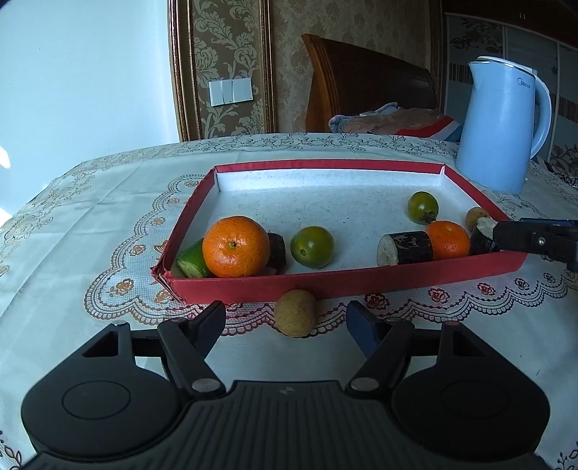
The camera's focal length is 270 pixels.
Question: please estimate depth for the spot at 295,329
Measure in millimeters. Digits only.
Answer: 149

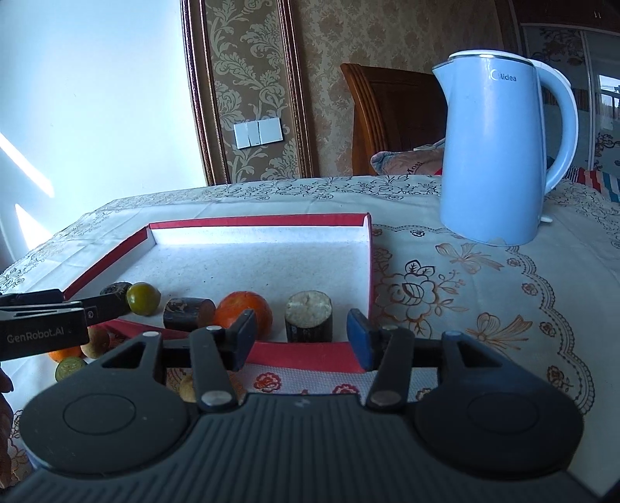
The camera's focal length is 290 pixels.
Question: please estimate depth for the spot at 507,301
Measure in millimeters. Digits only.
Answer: 202

